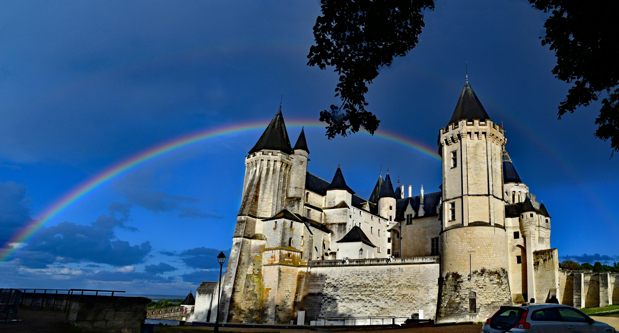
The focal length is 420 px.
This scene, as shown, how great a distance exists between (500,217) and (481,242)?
116 inches

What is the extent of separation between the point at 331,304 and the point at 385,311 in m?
5.20

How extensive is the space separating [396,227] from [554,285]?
21.8 m

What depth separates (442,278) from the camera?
3294cm

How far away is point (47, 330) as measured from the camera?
12664 millimetres

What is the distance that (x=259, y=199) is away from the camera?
44.4 meters

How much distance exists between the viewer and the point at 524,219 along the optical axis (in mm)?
37781

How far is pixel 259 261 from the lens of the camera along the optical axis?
41.2m

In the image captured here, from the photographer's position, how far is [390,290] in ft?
116

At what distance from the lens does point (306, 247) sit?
41750mm

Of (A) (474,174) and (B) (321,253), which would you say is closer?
(A) (474,174)

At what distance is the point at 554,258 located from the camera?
113ft

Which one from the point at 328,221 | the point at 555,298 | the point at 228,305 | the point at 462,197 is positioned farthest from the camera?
the point at 328,221

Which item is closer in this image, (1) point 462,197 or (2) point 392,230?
(1) point 462,197

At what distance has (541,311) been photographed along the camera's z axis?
8664mm

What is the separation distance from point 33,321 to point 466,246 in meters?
27.8

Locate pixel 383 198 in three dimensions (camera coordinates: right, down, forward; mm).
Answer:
(9845, 4314, 55844)

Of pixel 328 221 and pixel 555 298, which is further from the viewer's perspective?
pixel 328 221

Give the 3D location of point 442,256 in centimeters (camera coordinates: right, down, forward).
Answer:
(1072, 725, 3375)

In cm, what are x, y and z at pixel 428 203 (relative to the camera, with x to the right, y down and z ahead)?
(1484, 455, 5194)

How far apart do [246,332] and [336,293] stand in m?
17.9

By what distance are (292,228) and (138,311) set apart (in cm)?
2703

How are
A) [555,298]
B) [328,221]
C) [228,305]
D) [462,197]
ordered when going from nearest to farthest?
[555,298] → [462,197] → [228,305] → [328,221]
